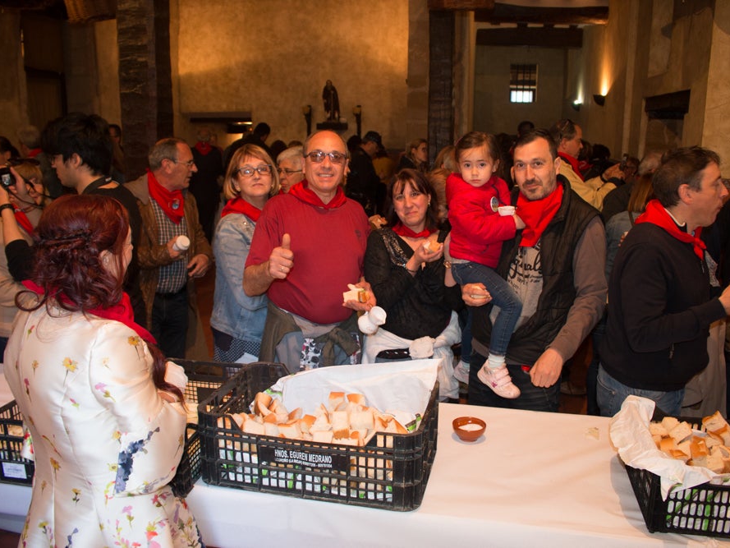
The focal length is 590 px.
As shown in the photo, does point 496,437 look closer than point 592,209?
Yes

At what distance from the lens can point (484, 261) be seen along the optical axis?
8.52ft

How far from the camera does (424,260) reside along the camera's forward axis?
2576 millimetres

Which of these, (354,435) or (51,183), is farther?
(51,183)

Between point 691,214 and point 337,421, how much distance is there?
56.0 inches

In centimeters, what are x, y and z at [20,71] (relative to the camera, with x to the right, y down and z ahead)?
(-590, -347, 1036)

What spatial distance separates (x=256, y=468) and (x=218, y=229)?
5.71 ft

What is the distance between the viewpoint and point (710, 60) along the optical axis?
5.67 metres

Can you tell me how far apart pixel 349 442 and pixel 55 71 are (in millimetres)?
13018

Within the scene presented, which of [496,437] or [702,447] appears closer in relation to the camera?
[702,447]

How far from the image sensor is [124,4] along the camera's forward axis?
537 cm

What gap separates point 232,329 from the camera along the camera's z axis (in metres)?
3.01

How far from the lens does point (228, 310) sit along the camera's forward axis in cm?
303

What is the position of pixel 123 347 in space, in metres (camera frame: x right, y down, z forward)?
(-0.53, 0.16, 1.31)

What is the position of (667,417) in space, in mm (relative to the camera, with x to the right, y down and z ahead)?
(907, 431, 1756)

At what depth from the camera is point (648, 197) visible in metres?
3.27

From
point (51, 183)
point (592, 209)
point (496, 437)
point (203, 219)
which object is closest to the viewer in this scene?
point (496, 437)

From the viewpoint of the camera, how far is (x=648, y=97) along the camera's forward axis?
28.9 ft

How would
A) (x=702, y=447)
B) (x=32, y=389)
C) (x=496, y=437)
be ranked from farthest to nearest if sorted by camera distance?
(x=496, y=437) > (x=702, y=447) > (x=32, y=389)

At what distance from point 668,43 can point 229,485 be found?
932 centimetres

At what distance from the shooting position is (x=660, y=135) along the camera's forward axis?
8.88m

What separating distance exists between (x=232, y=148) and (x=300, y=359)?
15.4 ft

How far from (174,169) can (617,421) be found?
8.88ft
